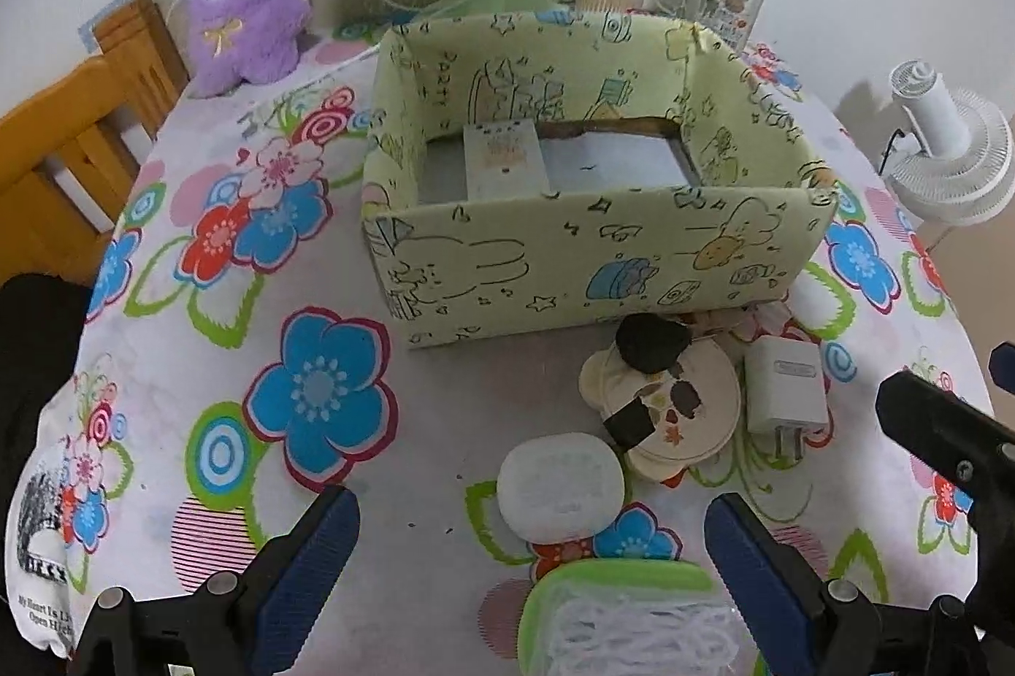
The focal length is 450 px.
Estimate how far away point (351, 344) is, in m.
0.216
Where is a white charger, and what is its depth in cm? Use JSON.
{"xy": [788, 393], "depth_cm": 19.4}
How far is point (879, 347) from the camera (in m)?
0.237
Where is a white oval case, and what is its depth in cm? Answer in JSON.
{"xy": [561, 488], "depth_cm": 17.7}
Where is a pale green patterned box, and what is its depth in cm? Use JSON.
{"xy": [598, 265], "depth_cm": 16.8}
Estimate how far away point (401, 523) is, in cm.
18.5
